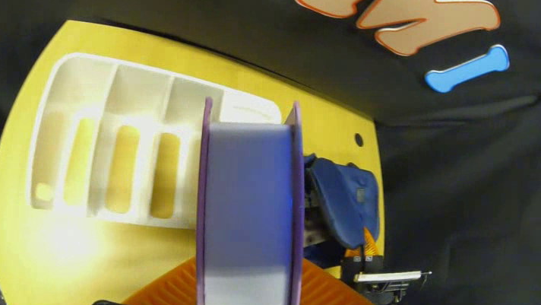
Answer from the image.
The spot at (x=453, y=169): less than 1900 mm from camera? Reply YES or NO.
YES
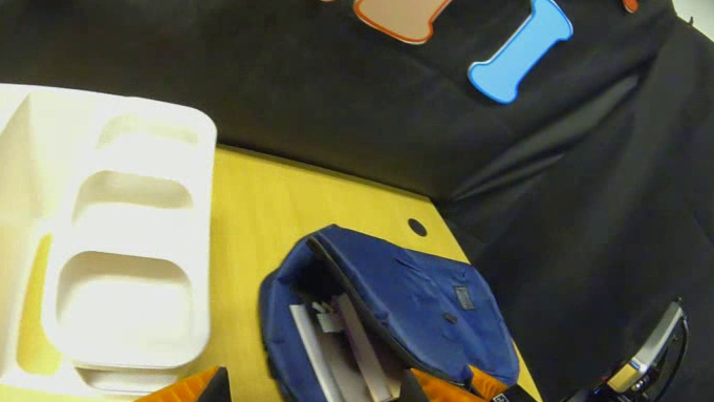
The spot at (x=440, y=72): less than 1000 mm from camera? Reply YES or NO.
YES
